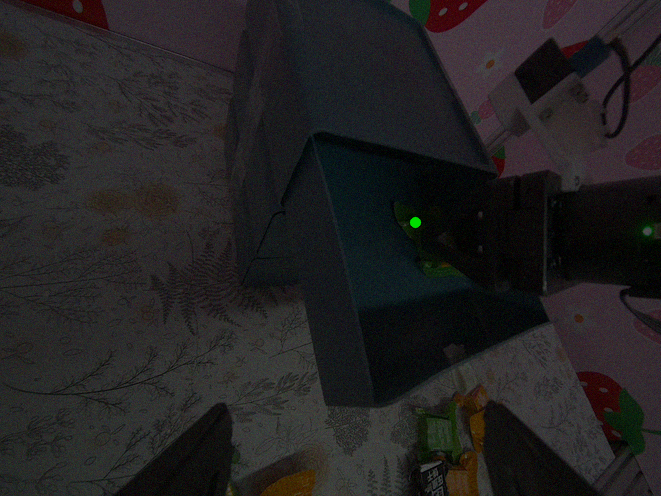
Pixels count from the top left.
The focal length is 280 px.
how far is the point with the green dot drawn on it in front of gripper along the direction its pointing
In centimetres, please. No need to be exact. 18 cm
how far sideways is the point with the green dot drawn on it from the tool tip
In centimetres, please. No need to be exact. right 5 cm
